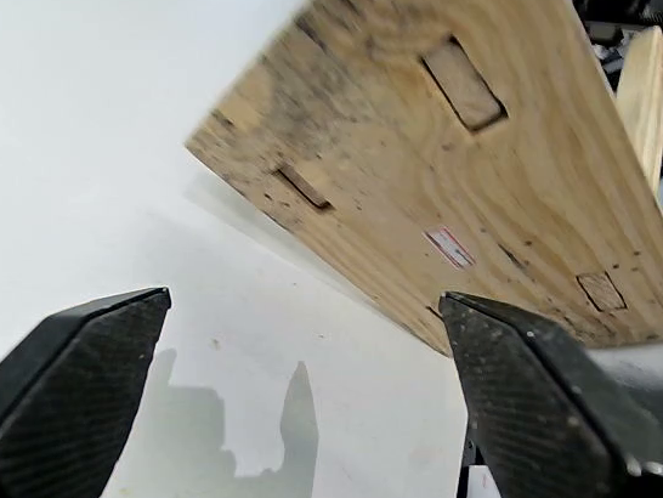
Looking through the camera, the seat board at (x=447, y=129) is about 14 centimeters away.
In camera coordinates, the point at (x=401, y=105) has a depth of 13 centimeters.
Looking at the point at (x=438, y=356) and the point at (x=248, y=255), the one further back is the point at (x=438, y=356).
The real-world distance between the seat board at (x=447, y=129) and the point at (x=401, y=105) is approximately 2 centimeters.
